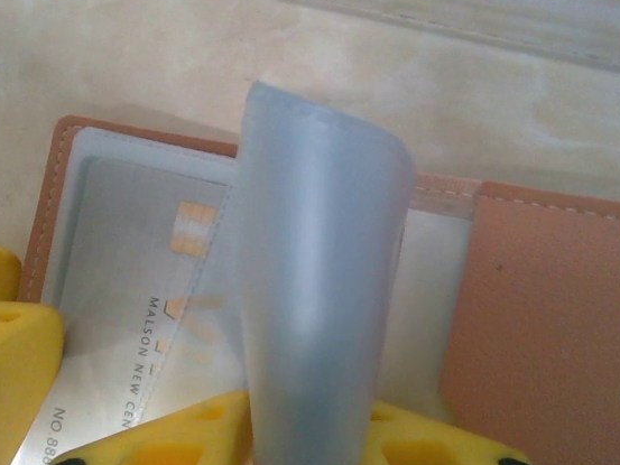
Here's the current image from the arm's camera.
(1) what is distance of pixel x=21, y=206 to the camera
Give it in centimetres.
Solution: 11.8 centimetres
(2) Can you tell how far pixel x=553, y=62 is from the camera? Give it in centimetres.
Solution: 9.3 centimetres
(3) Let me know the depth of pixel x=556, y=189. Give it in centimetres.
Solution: 9.1 centimetres
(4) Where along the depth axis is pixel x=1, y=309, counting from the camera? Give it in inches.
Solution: 3.2 inches
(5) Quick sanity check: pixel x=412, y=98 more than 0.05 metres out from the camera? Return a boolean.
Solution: True
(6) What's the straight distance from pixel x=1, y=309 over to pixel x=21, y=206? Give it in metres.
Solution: 0.048 metres
